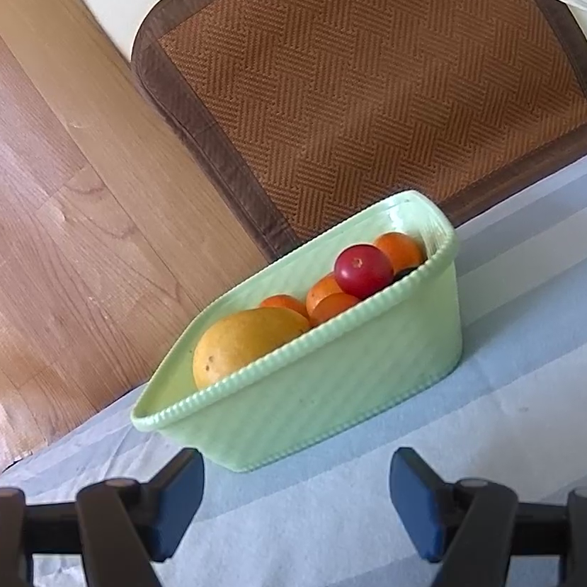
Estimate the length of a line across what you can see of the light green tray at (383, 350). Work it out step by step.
Real span ≈ 14.4 cm
Opposite edges: (161, 432), (454, 265)
Span in the image = sqrt((454 - 161)^2 + (432 - 265)^2) = 337 px
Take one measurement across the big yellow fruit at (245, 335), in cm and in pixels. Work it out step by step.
Real span ≈ 5.3 cm
Opposite edges: (192, 365), (291, 310)
Span in the image = sqrt((291 - 192)^2 + (365 - 310)^2) = 113 px
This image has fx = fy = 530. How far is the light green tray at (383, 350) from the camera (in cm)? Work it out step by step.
Depth = focal length * real span / span in the image = 530 * 14.4 / 337 = 22.6 cm
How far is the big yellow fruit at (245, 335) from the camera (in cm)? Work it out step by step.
Depth = focal length * real span / span in the image = 530 * 5.3 / 113 = 24.9 cm
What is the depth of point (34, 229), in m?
0.513
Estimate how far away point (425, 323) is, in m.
0.205
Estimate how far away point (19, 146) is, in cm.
47.5
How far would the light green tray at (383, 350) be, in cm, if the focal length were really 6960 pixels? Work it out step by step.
Depth = focal length * real span / span in the image = 6960 * 14.4 / 337 = 297.4 cm
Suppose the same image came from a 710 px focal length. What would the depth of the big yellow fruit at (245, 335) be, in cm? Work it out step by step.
Depth = focal length * real span / span in the image = 710 * 5.3 / 113 = 33.3 cm
